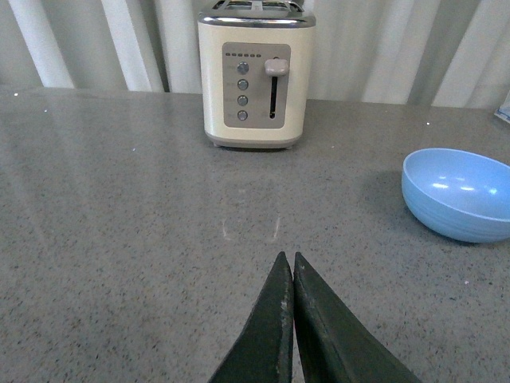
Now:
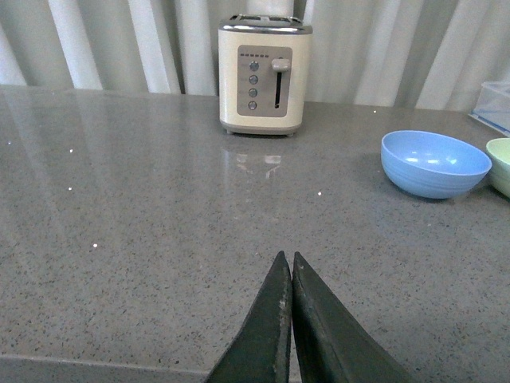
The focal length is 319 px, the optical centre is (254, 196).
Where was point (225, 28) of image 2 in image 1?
[206, 20]
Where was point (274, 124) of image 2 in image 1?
[269, 137]
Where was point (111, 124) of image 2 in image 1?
[79, 134]
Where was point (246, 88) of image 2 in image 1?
[234, 94]
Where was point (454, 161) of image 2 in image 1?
[494, 191]
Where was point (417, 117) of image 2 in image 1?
[436, 118]
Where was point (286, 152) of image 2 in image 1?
[284, 172]
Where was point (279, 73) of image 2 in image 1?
[274, 77]
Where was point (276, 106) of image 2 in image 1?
[272, 116]
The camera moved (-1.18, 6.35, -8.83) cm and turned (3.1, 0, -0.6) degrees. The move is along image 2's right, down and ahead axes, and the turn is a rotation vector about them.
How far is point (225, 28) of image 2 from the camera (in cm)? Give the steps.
Match in image 1: (206, 20)
Lens distortion: small
Corrected for the turn = (206, 20) rotated by (-3.1, 0, 0.6) degrees = (209, 41)
Shift in x = 209 - 225 = -16 px
Pixels from centre = 209 - 254 = -45 px
Depth = (focal length * move right - pixels from centre * move ahead) / shift = (319 * (-1.18) - (-45) * (-8.83)) / (-16) = (-376.42 - 397.35) / (-16) = -773.77 / (-16) = 48.4 cm
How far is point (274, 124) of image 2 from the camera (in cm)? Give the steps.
Match in image 1: (269, 137)
Lens distortion: small
Corrected for the turn = (269, 137) rotated by (-3.1, 0, 0.6) degrees = (269, 155)
Shift in y = 155 - 124 = 31 px
Pixels from centre = 155 - 196 = -41 px
Depth = (focal length * move down - pixels from centre * move ahead) / shift = (319 * 6.35 - (-41) * (-8.83)) / 31 = (2025.65 - 362.03) / 31 = 1663.62 / 31 = 53.7 cm
